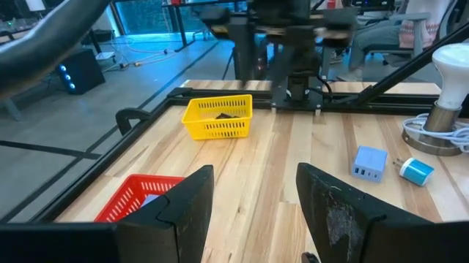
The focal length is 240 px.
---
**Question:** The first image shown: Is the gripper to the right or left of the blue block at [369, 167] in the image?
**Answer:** Left.

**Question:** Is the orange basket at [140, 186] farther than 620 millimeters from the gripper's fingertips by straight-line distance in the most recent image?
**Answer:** No.

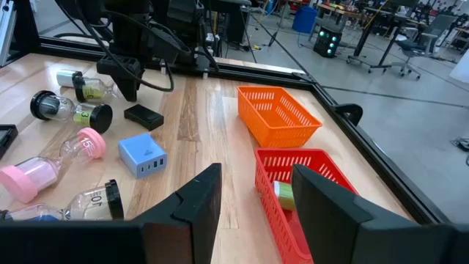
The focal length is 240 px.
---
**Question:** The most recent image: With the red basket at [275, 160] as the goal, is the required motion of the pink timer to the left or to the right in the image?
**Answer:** Right.

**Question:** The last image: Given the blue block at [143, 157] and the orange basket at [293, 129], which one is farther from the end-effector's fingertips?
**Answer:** The orange basket.

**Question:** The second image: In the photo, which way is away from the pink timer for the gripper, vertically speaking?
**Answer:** Up.

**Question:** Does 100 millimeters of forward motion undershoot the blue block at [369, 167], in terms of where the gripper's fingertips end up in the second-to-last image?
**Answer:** Yes.

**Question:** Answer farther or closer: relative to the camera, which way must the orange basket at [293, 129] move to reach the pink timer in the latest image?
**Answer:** Closer.

